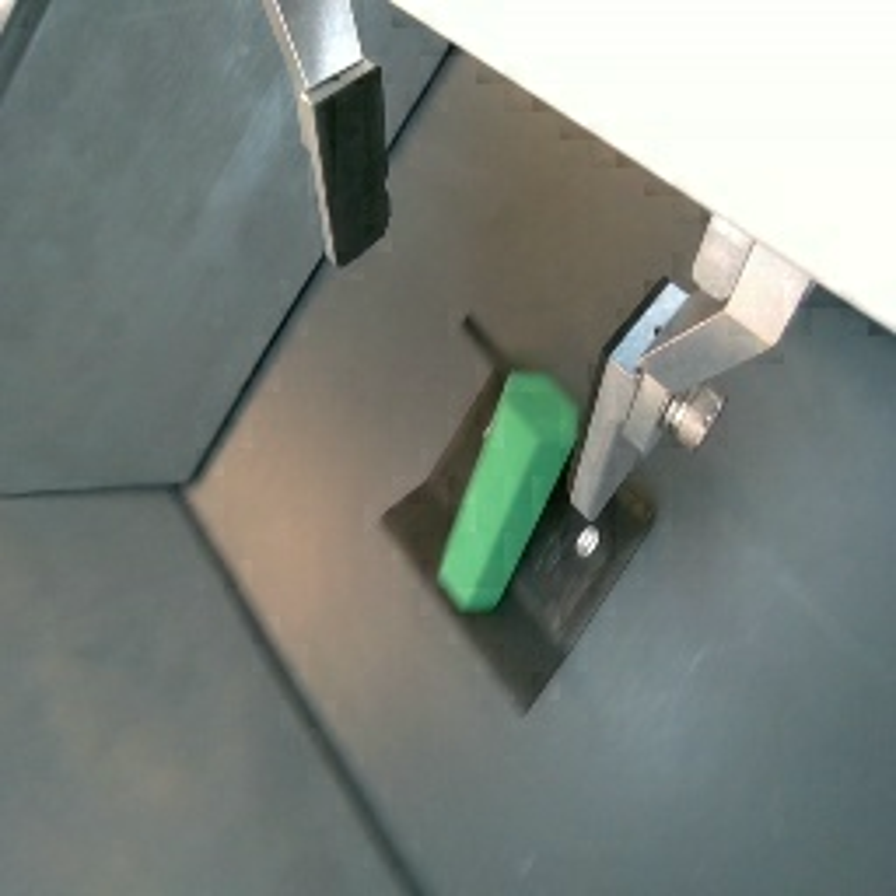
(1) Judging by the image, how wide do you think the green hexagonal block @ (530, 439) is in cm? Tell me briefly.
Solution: Somewhere near 3.8 cm.
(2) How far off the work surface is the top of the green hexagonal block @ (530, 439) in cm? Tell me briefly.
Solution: Its top is 9.3 cm up.
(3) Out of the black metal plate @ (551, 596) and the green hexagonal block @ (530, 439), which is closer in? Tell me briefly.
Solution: the green hexagonal block
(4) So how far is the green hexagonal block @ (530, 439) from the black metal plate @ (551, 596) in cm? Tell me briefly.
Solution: It comes to 10.2 cm.
